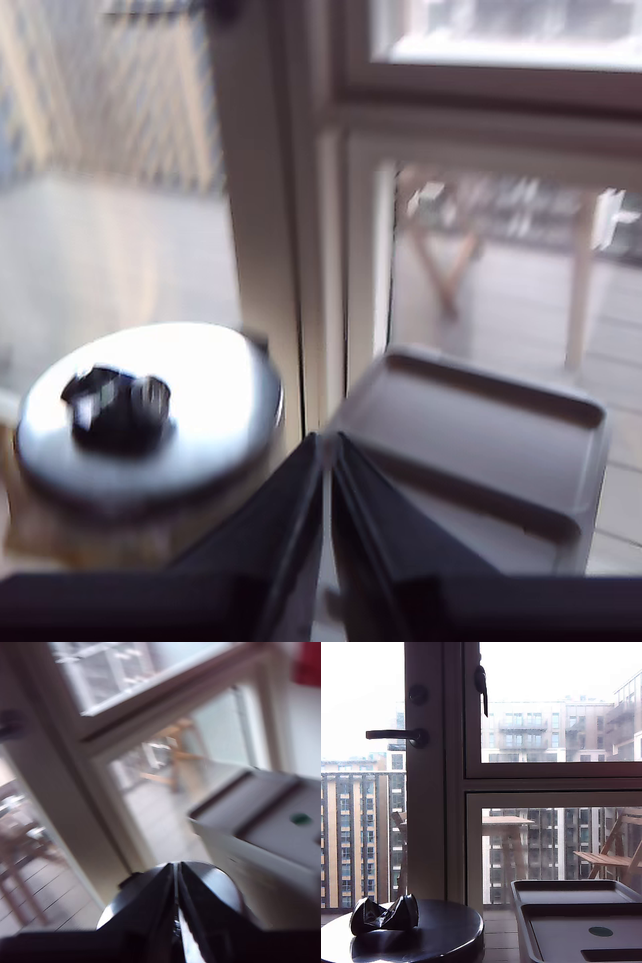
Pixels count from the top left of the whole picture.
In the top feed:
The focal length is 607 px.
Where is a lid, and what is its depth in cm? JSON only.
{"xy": [215, 388], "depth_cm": 72.0}
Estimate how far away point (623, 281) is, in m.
0.77
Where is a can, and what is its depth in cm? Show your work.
Position in the image: (120, 403)
Edges: (62, 400), (169, 421)
Size in the image = sqrt((169 - 62)^2 + (421 - 400)^2) = 109 px
Physical size ≈ 11.8 cm
Depth = focal length * physical size / size in the image = 607 * 11.8 / 109 = 65.7 cm
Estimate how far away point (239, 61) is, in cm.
71.9
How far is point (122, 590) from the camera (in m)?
0.06
